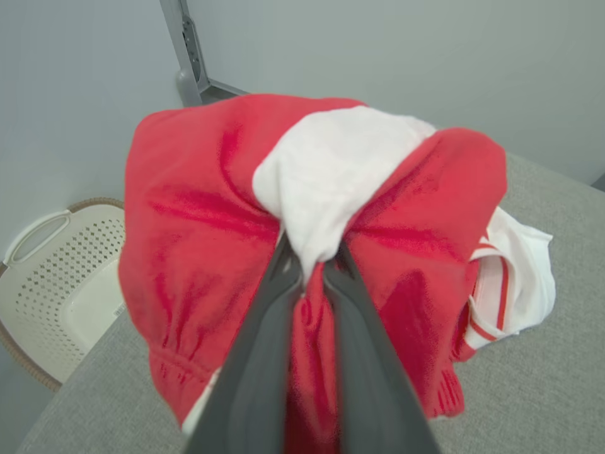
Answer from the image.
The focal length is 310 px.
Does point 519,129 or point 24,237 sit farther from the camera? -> point 519,129
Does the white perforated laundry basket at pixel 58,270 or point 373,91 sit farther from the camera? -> point 373,91
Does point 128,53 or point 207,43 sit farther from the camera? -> point 207,43
